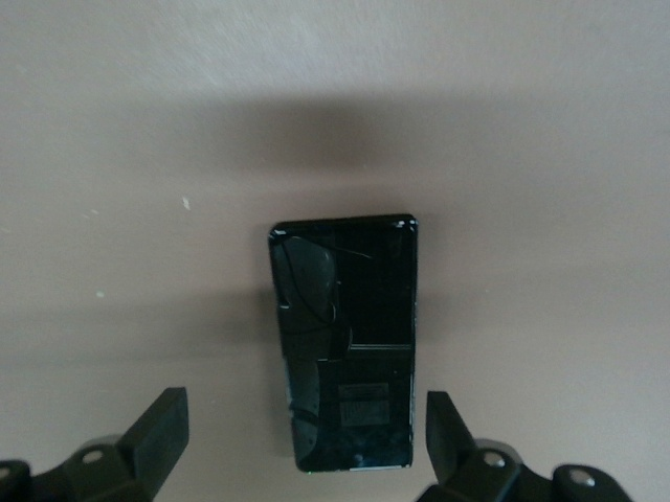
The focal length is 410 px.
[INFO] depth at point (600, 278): 9in
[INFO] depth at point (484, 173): 8in
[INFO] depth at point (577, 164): 8in
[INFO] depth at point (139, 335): 9in
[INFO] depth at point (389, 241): 8in
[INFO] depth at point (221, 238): 8in
